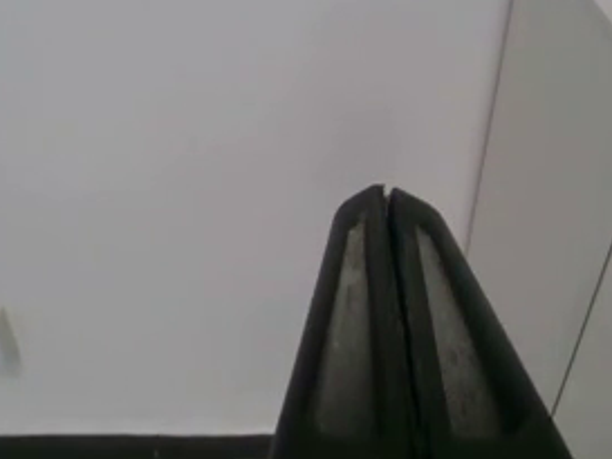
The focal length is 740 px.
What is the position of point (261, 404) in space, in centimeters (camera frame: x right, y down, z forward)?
(-5.4, 21.3, 89.6)

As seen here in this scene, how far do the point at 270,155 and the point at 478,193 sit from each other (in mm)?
193

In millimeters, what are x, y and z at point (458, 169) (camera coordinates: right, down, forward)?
(141, -56, 679)

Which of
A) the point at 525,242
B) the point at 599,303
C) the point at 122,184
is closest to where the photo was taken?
the point at 599,303

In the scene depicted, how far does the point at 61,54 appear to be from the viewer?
2.028ft

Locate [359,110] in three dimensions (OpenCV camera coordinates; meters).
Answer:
(0.047, -0.103, 0.642)

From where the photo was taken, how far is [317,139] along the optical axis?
66.2 cm

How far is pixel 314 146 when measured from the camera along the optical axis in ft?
2.182

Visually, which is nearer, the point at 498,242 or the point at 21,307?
the point at 498,242

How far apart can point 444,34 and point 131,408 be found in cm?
58.6

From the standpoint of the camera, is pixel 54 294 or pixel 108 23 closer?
pixel 108 23

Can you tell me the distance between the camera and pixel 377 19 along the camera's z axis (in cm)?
59.2

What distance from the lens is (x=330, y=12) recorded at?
59.2 cm

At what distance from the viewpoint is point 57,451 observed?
945mm

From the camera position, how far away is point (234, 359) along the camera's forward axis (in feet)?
2.784

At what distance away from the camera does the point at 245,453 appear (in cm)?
94.7

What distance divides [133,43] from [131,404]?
47.1 cm

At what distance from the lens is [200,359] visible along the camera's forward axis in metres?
0.849

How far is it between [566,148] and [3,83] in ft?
1.510

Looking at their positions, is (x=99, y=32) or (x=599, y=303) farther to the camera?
(x=99, y=32)

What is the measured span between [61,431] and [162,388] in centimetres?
15.8

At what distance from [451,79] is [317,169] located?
0.145 metres

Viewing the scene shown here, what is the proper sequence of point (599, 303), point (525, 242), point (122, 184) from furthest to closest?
point (122, 184) > point (525, 242) > point (599, 303)
